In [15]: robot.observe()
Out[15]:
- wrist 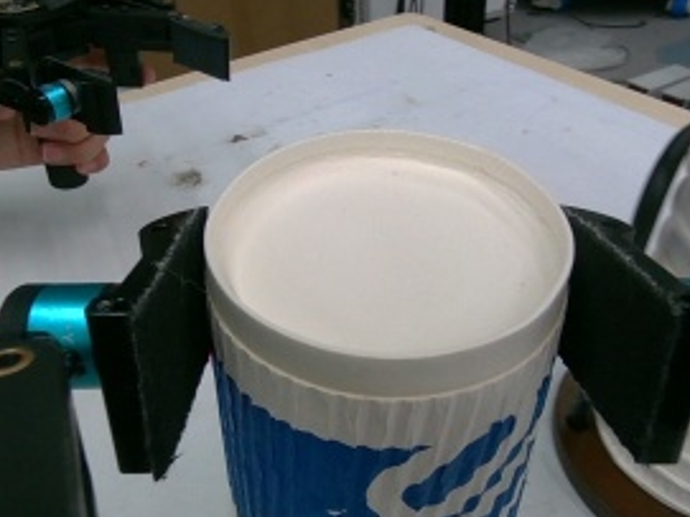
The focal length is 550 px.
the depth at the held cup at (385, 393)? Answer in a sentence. The held cup at (385, 393) is at a depth of 7.5 cm.
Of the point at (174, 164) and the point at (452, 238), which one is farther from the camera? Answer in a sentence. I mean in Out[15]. As for the point at (452, 238) and the point at (174, 164), the farther away is the point at (174, 164).
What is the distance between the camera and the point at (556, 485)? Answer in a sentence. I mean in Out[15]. The scene depth at the point at (556, 485) is 21.7 cm.
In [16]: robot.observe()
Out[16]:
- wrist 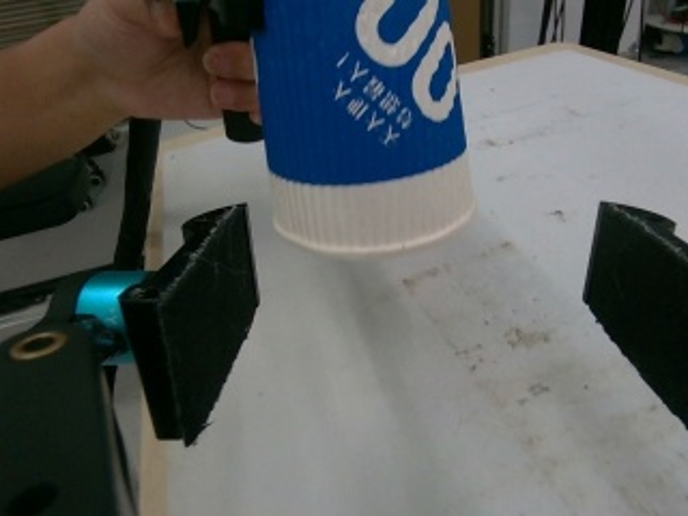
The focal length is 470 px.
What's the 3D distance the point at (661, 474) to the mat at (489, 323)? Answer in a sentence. In the real scene, the point at (661, 474) and the mat at (489, 323) are separated by 9.7 cm, point to point.
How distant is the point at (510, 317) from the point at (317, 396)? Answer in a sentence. The point at (510, 317) lies at a distance from the point at (317, 396) of about 10.7 cm.
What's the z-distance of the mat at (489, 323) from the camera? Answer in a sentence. The camera's distance to the mat at (489, 323) comes out to 23.8 cm.
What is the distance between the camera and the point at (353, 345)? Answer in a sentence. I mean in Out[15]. The camera is separated from the point at (353, 345) by 7.6 cm.
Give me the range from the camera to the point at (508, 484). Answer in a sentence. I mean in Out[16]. The depth of the point at (508, 484) is 17.3 cm.
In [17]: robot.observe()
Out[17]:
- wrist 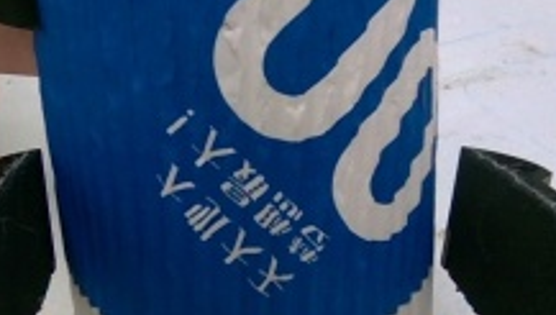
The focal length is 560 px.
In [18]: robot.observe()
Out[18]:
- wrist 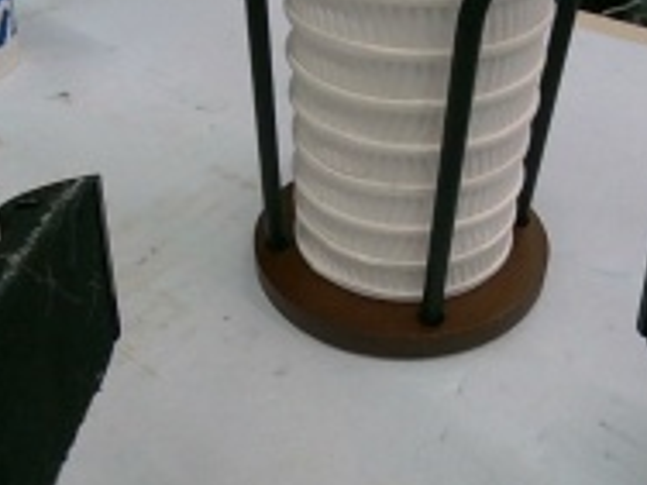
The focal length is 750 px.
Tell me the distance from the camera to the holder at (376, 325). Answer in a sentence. From the look of it, the holder at (376, 325) is 23.6 cm from the camera.
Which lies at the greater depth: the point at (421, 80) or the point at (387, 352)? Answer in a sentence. Of the point at (421, 80) and the point at (387, 352), the one sitting further away is the point at (387, 352).
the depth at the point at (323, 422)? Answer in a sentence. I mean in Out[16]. The z-distance from the camera to the point at (323, 422) is 21.1 cm.
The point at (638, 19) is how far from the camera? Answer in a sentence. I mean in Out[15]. Seen from the camera, the point at (638, 19) lies at a depth of 253.9 cm.
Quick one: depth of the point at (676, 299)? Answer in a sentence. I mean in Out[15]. The point at (676, 299) has a depth from the camera of 7.5 cm.
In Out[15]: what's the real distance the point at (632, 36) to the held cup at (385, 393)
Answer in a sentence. The distance from the point at (632, 36) to the held cup at (385, 393) is 277.6 cm.
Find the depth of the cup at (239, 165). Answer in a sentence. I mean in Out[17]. The range from the camera to the cup at (239, 165) is 8.1 cm.
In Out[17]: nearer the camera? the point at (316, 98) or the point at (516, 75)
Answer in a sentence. From the camera's viewpoint, the closer of the point at (316, 98) and the point at (516, 75) is the point at (316, 98).
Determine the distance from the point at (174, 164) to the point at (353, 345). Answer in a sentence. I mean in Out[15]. The straight-line distance between the point at (174, 164) and the point at (353, 345) is 39.5 cm.
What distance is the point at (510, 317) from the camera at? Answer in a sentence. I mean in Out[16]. The point at (510, 317) lies at roughly 23.9 cm from the camera.
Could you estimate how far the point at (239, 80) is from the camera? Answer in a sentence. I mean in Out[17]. The distance from the camera to the point at (239, 80) is 7.8 cm.
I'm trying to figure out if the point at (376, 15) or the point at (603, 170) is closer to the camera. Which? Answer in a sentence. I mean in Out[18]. The nearer to the camera, of the point at (376, 15) and the point at (603, 170), is the point at (376, 15).
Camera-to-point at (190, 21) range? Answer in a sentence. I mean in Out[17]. From the look of it, the point at (190, 21) is 7.5 cm from the camera.
